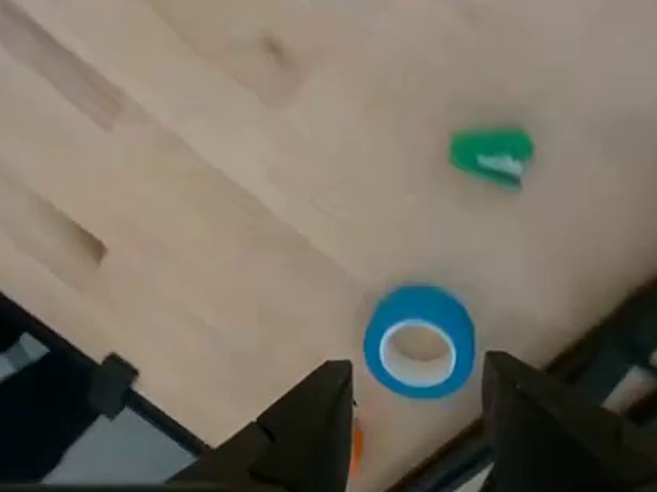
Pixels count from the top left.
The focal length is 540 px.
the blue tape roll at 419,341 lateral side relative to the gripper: right
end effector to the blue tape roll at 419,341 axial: 7.5 inches
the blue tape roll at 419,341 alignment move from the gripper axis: 0.9 inches right; 3.4 inches down
